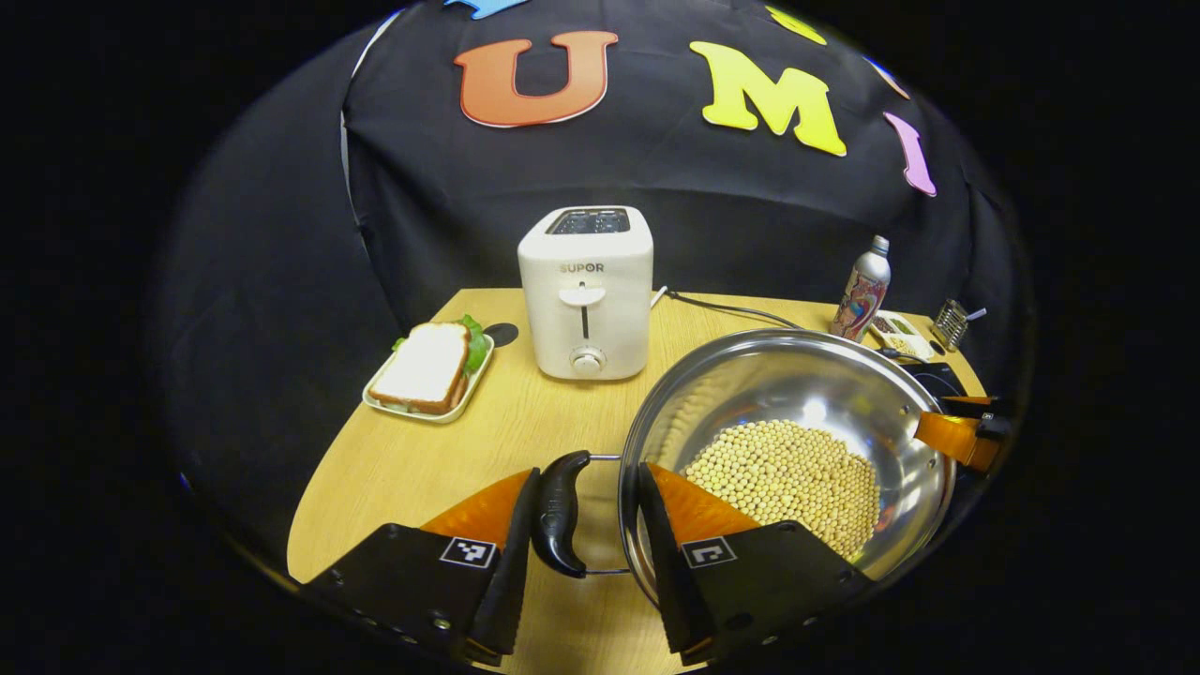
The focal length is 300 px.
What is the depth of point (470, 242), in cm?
50.1
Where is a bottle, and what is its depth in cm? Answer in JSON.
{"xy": [847, 331], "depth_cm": 32.3}
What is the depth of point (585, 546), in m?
0.166
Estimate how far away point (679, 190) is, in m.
0.455
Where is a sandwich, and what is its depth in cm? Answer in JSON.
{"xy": [435, 362], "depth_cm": 27.9}
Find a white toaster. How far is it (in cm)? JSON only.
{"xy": [585, 251], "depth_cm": 22.5}
